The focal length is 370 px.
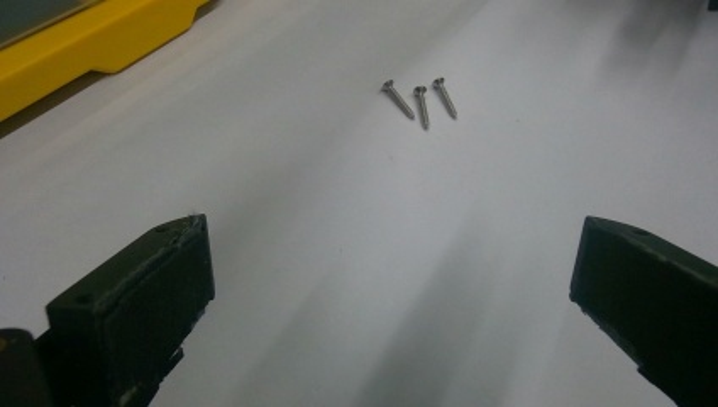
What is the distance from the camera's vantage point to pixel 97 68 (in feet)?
0.579

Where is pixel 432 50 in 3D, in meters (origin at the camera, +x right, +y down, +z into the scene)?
(0.045, -0.090, 0.217)

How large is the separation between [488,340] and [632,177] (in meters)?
0.114

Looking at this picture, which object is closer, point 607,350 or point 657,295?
point 657,295

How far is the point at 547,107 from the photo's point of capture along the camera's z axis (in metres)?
0.197

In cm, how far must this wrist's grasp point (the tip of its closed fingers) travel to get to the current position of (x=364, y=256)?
3.6

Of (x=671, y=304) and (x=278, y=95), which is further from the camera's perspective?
(x=278, y=95)

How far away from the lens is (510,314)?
0.136 metres

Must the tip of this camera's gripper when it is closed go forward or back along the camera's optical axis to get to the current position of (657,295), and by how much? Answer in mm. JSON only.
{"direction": "back", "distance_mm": 44}

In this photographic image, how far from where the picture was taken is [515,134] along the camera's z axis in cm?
18.5

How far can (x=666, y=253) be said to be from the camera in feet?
0.226

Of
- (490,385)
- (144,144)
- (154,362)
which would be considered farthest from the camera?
(144,144)

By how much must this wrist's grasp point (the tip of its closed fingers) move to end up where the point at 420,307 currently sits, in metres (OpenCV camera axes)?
(0.013, 0.032, 0.023)

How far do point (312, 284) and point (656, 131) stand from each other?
7.73 inches

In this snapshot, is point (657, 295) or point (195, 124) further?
point (195, 124)

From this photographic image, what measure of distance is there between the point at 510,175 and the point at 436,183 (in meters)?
0.037

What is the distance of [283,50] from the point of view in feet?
0.678

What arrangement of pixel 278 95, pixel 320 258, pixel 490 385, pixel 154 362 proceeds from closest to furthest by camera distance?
1. pixel 154 362
2. pixel 490 385
3. pixel 320 258
4. pixel 278 95

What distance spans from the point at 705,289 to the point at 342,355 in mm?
97

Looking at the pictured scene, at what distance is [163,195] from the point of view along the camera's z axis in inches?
6.01

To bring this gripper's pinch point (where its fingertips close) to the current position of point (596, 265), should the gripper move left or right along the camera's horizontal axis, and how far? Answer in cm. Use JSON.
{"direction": "right", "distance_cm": 4.3}

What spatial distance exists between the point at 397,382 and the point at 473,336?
0.032 metres

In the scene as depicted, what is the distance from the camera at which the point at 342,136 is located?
17.6 centimetres

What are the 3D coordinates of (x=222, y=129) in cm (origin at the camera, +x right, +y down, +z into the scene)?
(-6.4, -3.5, 17.3)

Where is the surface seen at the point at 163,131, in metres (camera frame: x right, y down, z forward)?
(-0.090, -0.033, 0.170)

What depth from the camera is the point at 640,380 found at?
0.416ft

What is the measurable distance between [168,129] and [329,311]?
114mm
